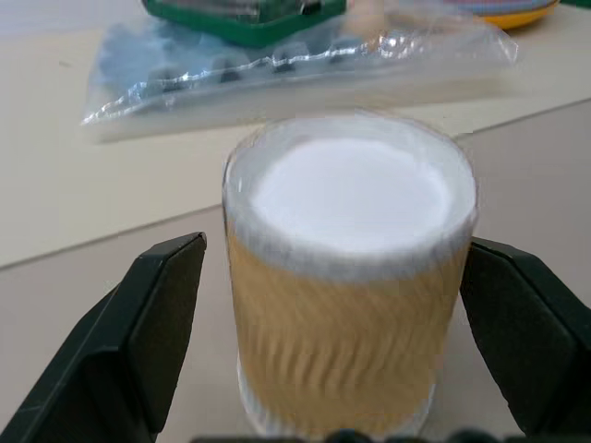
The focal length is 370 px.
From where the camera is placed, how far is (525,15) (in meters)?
0.322

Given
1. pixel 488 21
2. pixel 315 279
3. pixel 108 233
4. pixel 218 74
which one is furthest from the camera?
pixel 488 21

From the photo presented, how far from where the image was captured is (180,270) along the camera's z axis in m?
0.080

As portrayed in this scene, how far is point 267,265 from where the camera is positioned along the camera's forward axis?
0.224 feet

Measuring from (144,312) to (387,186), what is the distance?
5.5cm

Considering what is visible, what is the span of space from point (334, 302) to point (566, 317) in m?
0.039

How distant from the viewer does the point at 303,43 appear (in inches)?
10.11

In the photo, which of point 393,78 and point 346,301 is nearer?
point 346,301

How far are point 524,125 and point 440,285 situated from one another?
0.678 ft

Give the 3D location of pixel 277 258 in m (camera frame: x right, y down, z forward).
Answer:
(-0.003, 0.007, 0.066)

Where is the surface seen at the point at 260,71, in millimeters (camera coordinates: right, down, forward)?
(-23, -104, 249)

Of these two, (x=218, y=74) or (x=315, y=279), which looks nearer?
(x=315, y=279)

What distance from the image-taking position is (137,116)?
23.4cm

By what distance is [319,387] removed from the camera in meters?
0.077

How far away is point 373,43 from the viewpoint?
0.843ft

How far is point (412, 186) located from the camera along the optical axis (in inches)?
3.13

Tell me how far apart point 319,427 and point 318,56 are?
0.774 feet

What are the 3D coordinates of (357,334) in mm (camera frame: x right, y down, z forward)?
(12, 21, 69)

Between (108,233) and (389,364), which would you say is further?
(108,233)

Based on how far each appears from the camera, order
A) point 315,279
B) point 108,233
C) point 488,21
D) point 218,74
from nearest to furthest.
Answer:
point 315,279
point 108,233
point 218,74
point 488,21

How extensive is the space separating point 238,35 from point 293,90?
5.0cm

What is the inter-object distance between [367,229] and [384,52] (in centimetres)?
22.7

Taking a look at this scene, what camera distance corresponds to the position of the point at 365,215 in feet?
0.237
